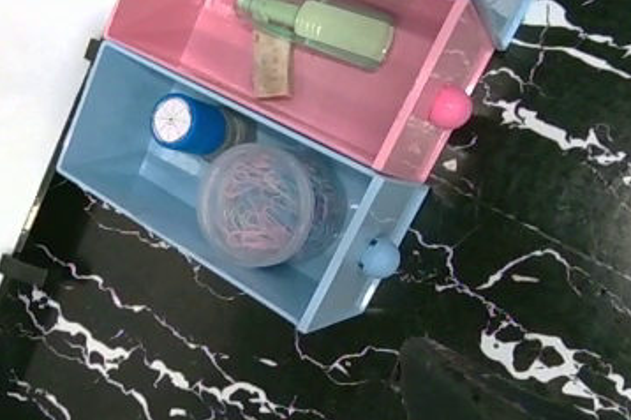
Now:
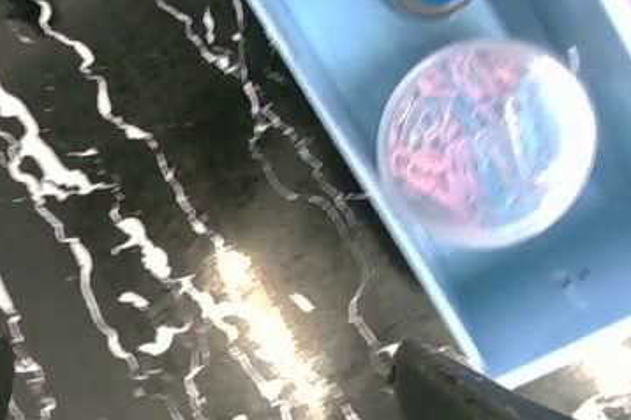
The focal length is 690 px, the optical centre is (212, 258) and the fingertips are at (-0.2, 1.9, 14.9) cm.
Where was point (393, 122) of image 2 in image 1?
[222, 220]
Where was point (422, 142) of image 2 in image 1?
[245, 222]
